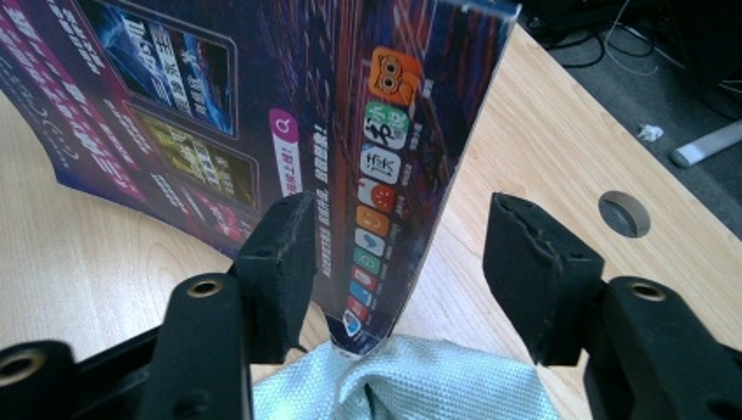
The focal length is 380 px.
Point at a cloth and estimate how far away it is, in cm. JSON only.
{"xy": [420, 380], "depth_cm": 21.5}
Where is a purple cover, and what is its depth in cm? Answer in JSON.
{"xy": [209, 107], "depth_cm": 15.2}
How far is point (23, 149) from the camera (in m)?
0.31
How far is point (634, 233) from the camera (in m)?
0.34
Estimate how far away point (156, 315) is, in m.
0.26
